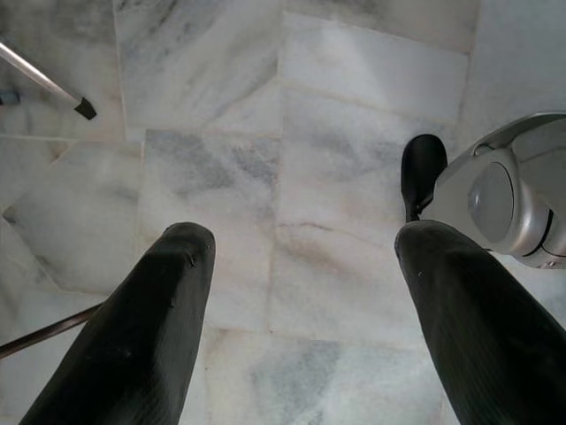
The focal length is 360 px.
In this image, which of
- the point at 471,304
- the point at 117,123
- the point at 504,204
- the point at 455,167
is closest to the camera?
the point at 471,304

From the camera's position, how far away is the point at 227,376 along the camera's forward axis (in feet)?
2.24

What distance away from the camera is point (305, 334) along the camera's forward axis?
25.50 inches

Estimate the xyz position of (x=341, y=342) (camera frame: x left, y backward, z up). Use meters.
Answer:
(-0.097, -0.641, -0.232)

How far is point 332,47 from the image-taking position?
0.59m

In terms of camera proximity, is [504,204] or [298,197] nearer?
[504,204]

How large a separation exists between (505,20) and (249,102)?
416 mm

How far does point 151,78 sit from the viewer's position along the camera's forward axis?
0.64 m

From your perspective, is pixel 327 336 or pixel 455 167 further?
pixel 327 336

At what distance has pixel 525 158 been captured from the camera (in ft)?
0.79

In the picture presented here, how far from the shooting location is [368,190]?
60.4 centimetres

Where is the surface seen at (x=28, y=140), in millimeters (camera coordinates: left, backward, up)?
(504, -696, 140)

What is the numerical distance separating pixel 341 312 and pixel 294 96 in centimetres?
38.3

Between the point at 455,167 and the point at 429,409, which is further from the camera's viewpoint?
the point at 429,409

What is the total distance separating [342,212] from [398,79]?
23.4cm

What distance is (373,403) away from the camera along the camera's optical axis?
0.65 m

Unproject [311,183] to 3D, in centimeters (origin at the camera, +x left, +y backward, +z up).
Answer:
(-4.2, -61.7, 4.9)

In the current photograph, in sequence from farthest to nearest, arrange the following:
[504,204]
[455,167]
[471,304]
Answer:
[455,167] > [504,204] > [471,304]

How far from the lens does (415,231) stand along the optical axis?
0.302 ft

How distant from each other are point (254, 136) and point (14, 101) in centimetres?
48.3

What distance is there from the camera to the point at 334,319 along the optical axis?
63.7 cm

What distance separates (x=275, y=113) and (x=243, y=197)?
6.11 inches

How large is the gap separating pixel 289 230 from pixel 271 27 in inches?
13.60
